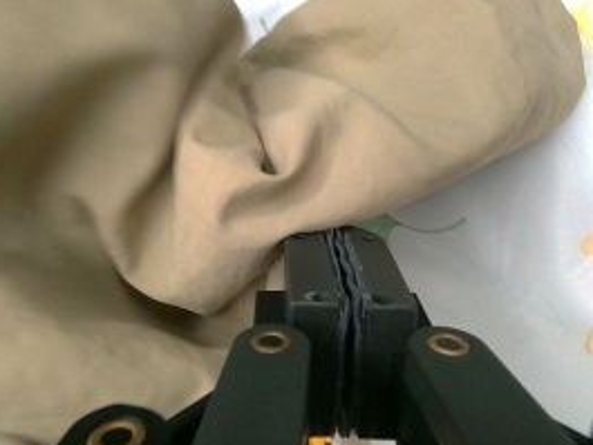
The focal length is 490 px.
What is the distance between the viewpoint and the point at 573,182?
0.660 ft

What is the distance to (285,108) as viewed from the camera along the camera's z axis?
0.373 ft

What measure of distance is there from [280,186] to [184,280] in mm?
36

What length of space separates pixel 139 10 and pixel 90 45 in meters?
0.015

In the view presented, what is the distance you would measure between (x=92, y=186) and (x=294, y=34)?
7.5 centimetres

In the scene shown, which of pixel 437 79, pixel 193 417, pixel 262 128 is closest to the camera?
pixel 193 417

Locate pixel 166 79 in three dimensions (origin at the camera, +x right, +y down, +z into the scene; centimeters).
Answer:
(-3.0, -3.3, 11.1)

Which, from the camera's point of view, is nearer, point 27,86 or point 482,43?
point 27,86

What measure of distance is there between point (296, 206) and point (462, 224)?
11.3cm

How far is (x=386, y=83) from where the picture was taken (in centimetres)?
13.1

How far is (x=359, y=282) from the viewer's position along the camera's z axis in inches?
3.36

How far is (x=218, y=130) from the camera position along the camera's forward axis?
0.369ft

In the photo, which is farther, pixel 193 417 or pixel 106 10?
pixel 106 10

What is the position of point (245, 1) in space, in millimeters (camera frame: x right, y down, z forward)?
(-29, -124, 271)

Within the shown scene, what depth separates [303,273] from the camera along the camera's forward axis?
0.287 feet

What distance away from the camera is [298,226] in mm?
114

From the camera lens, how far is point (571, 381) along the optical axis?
0.175 metres
